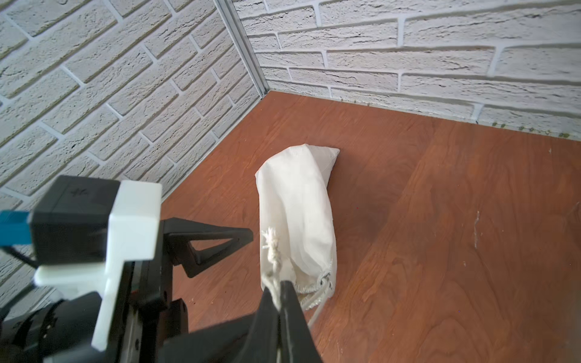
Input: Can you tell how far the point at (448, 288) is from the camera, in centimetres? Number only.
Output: 25.3
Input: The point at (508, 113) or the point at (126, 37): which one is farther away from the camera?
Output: point at (126, 37)
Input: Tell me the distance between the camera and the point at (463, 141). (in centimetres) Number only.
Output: 35.0
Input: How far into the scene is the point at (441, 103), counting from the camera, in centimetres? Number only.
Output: 39.6
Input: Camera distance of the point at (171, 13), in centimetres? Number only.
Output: 53.0
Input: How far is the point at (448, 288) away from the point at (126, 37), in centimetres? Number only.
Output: 76.4
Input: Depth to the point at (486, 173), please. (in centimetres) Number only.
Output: 31.0
